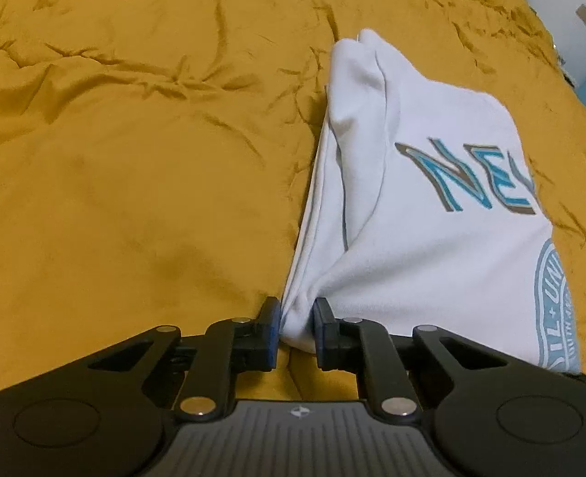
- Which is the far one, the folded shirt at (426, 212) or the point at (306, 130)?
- Comparing the point at (306, 130) and the folded shirt at (426, 212), the more distant object is the point at (306, 130).
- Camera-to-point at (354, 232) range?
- The point at (354, 232) is at a depth of 17.0cm.
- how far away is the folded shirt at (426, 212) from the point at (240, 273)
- The real-world distance between the point at (240, 273) and the folded shirt at (426, 212) is approximately 11.1cm.
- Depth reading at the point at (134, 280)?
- The distance between the camera and the point at (134, 280) comes out to 14.8cm.
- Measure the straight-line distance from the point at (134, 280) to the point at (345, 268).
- Straight-line distance, the point at (134, 280) to the point at (345, 268): 10.0cm.
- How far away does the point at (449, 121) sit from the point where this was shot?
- The estimated depth of the point at (449, 121) from the camera is 25.4cm.
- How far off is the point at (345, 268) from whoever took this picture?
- The point at (345, 268) sits 15.8cm from the camera.
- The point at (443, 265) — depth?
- The distance from the camera to the point at (443, 265) is 17.7cm.
